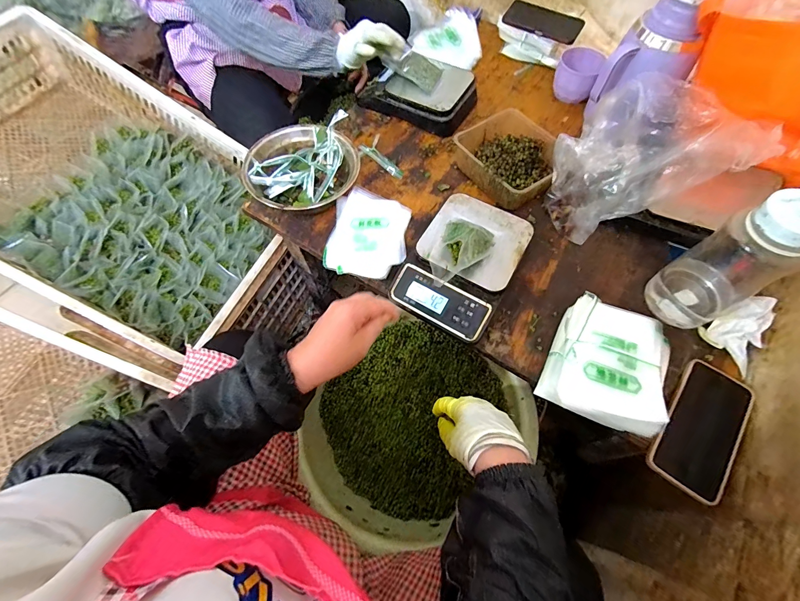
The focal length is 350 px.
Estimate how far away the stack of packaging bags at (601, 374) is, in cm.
44.9
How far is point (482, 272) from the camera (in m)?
0.51
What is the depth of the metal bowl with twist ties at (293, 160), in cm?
59.8
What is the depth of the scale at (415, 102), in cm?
71.5
